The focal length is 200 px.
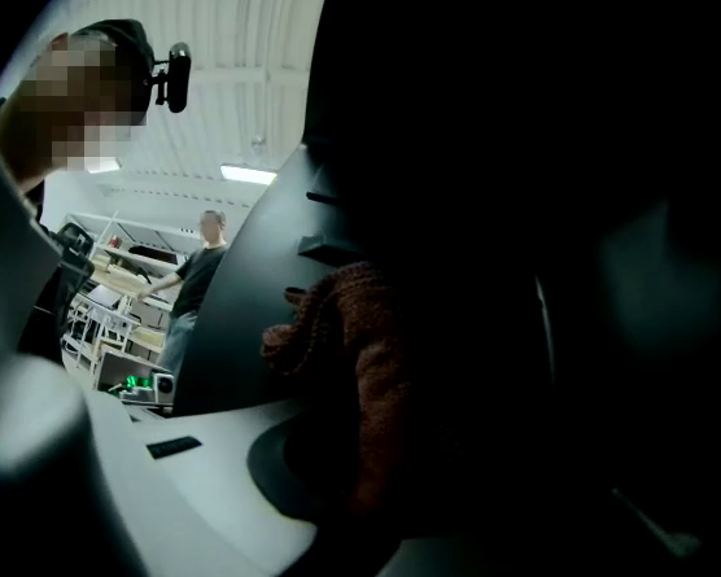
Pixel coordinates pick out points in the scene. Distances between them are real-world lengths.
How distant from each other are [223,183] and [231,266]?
3119 millimetres

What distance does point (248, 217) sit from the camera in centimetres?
14.9

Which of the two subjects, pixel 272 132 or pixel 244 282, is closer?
pixel 244 282

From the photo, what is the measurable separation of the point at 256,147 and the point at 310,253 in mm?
2069

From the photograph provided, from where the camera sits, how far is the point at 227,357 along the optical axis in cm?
10.5

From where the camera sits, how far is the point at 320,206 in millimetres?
162

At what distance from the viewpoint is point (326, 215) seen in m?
0.159

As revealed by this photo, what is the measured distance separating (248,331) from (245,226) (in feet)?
0.278

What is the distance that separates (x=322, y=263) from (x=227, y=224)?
3.271 meters

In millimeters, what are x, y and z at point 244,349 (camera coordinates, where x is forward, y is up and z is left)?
(109, -37, 71)

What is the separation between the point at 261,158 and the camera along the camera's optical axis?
6.342 ft

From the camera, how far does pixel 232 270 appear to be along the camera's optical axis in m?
0.128

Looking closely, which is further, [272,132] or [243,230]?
[272,132]

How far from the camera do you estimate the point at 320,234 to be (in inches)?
5.90

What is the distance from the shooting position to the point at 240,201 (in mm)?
2523

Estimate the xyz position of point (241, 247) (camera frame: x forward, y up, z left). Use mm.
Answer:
(136, 31, 89)

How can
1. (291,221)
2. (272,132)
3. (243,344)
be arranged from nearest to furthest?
(243,344) < (291,221) < (272,132)
